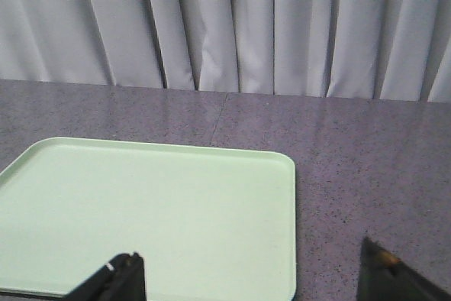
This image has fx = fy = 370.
To line the gripper up with the green tray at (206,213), it needs to move 4.7 cm left.
Along the gripper's pointing direction, the green tray lies ahead of the fingertips by 30.0 cm.
